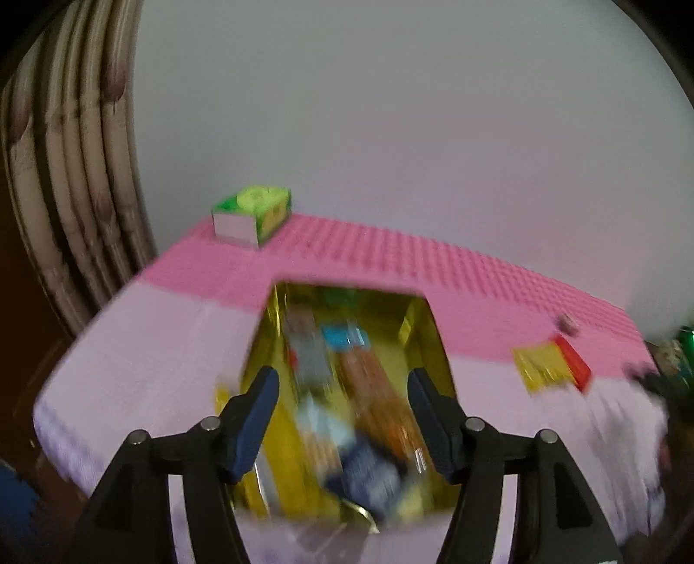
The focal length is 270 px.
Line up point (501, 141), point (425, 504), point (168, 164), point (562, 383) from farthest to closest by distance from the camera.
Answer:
point (168, 164)
point (501, 141)
point (562, 383)
point (425, 504)

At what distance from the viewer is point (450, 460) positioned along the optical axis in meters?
0.062

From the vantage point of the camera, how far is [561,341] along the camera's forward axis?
1.032ft

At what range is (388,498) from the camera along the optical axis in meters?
0.155

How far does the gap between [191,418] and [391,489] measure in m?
0.184

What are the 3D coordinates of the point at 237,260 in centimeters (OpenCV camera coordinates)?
(-16.3, -6.0, 38.8)

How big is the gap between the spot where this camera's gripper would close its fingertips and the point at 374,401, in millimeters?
98

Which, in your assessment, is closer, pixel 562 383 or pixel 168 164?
pixel 562 383

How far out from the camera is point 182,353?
25.0 centimetres

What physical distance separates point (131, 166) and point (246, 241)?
55.2 cm

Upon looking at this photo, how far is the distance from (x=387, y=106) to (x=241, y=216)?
1.052ft

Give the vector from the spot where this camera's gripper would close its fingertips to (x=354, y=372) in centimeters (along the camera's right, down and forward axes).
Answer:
(1.1, 3.3, 10.9)

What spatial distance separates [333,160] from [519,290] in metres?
0.435

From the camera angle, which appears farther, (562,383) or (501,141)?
(501,141)

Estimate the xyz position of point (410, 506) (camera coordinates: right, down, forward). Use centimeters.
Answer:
(5.3, 15.9, 15.3)

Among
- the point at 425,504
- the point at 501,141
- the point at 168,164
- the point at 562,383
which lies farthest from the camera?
the point at 168,164

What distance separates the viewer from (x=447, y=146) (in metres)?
0.401

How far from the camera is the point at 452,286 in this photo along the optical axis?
15.81 inches

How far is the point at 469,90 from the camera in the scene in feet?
1.044

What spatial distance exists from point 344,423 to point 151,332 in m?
0.247

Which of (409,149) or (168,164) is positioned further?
(168,164)

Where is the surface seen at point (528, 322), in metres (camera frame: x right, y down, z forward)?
(0.305, 0.039, 0.357)

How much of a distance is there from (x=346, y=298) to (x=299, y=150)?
34.3 centimetres

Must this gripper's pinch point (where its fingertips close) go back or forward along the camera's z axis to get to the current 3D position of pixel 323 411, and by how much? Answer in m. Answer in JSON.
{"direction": "forward", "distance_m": 0.075}

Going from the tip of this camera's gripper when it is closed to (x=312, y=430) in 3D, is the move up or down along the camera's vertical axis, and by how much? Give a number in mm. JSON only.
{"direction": "down", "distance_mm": 70}

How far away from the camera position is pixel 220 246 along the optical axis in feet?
1.352

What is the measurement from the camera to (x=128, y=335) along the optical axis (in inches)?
9.83
